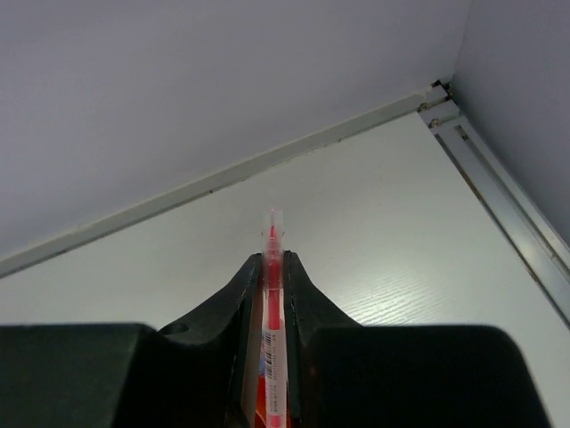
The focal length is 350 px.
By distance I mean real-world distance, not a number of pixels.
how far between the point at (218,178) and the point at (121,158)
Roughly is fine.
~5 inches.
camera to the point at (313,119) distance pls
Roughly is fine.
~18 inches.
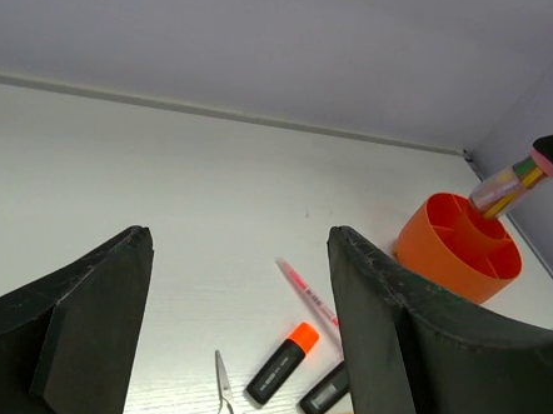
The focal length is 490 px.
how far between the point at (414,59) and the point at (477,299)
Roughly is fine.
~17 inches.
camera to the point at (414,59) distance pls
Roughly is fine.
~34 inches.
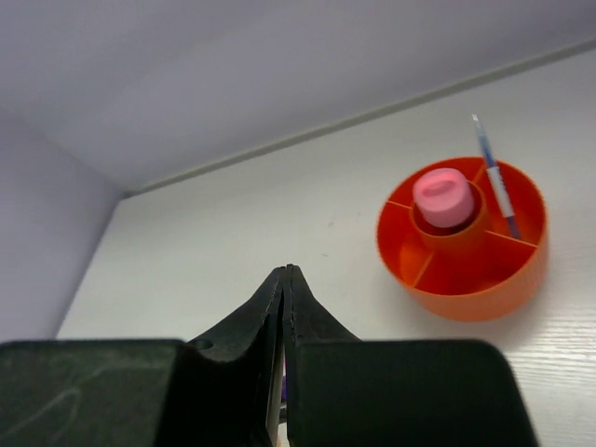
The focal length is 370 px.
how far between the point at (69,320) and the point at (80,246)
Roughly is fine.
~7 inches.
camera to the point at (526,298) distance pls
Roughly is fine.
~13 inches.
